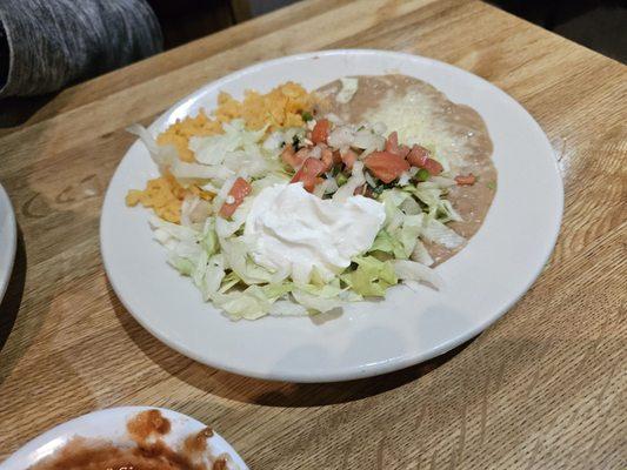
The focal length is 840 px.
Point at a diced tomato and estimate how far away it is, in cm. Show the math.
Position in the image: (386, 166)
Opposite edges: (364, 162), (407, 169)
Apparent span = sqrt((407 - 364)^2 + (169 - 162)^2) = 44 px
Real span: about 2.6 cm
Depth = focal length * real span / apparent span = 840 * 2.6 / 44 = 49.6 cm
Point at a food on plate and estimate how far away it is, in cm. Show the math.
Position in the image: (317, 192)
Opposite edges: (151, 220), (493, 167)
Apparent span = sqrt((493 - 151)^2 + (220 - 167)^2) = 346 px
Real span: about 20.2 cm
Depth = focal length * real span / apparent span = 840 * 20.2 / 346 = 49.0 cm
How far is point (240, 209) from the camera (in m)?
0.485
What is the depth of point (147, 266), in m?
0.464
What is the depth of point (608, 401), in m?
0.406
